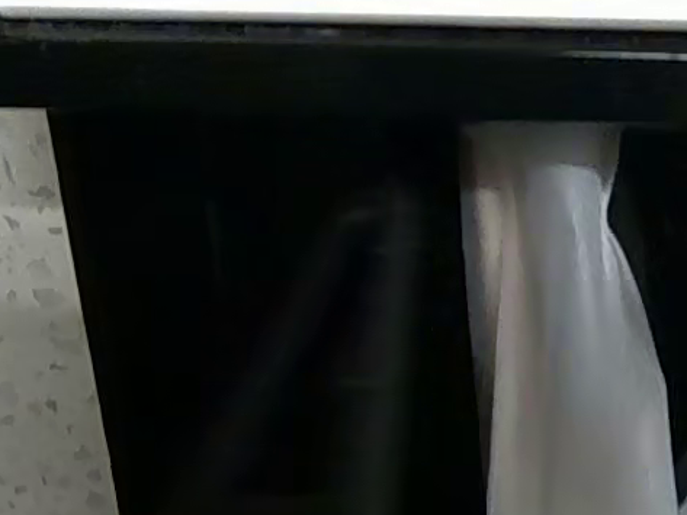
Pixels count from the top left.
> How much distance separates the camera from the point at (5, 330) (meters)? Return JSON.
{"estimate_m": 0.191}
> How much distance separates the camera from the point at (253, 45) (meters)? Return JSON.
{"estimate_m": 0.088}
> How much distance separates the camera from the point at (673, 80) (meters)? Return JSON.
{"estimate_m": 0.081}
